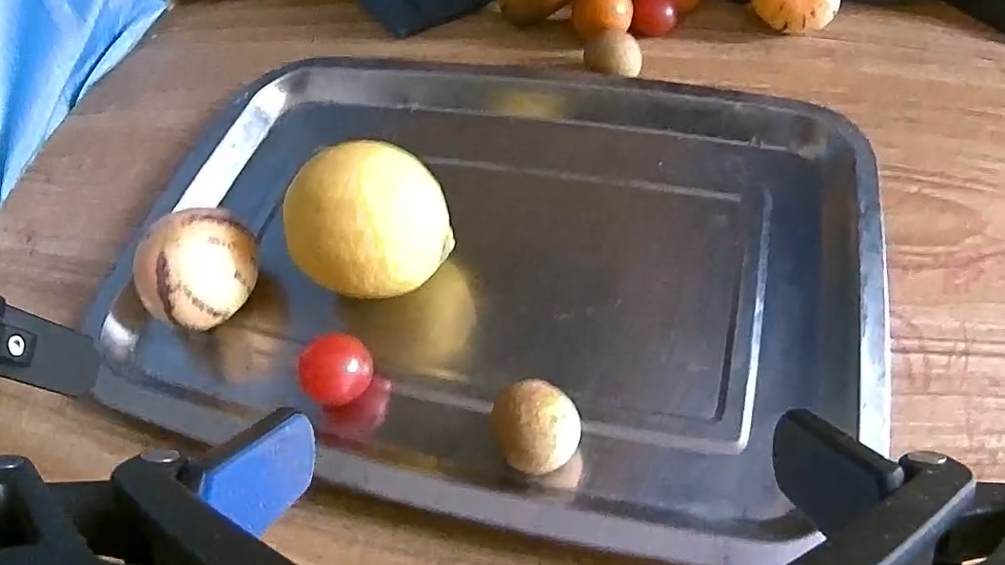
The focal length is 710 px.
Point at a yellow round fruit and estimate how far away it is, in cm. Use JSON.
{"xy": [363, 213], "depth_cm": 23.3}
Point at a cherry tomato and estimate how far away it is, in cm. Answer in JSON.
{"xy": [336, 368], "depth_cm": 22.7}
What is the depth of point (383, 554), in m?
0.203
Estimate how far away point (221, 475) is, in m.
0.089
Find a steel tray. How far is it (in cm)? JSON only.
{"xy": [669, 252], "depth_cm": 26.7}
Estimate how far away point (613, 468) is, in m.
0.215
